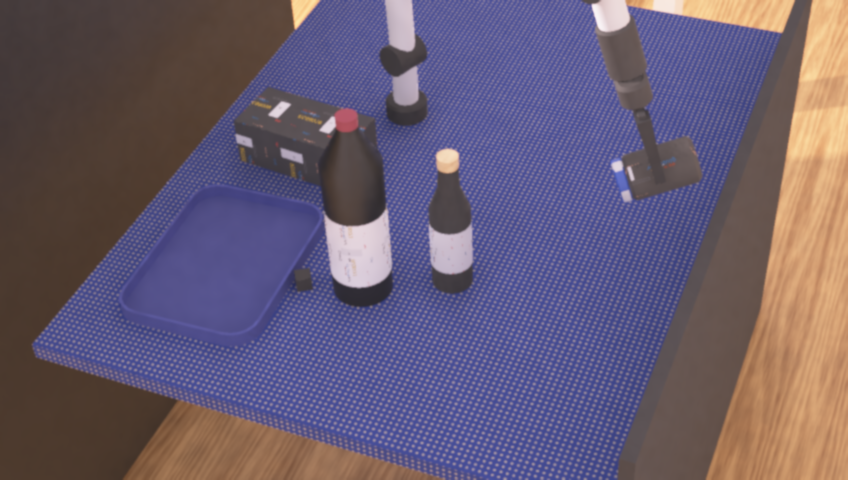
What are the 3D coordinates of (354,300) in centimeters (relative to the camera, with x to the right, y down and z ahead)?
(-10.0, 8.7, 197.3)

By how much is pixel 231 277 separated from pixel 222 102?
0.724 metres

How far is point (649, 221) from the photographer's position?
6.856ft

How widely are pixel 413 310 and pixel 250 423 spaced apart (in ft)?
2.856

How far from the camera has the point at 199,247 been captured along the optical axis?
2087 millimetres

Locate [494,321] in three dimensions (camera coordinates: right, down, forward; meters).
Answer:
(0.100, 0.115, 1.947)

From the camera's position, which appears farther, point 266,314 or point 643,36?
point 643,36

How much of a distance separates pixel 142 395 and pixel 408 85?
0.848 meters

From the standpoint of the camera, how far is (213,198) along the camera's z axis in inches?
85.48

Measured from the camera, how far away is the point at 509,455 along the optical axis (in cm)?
176.7

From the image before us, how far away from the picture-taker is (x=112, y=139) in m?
2.334

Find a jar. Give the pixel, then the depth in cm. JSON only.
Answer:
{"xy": [673, 167], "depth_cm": 189.0}

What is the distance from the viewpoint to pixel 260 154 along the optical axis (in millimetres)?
2208

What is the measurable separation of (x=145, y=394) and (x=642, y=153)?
3.920ft

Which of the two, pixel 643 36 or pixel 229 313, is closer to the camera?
pixel 229 313

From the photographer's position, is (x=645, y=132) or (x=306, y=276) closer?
(x=645, y=132)

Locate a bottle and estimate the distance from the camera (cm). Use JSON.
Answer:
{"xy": [450, 228], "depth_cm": 190.7}

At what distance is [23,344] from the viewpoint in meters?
2.224

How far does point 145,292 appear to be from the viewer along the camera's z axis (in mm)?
2019
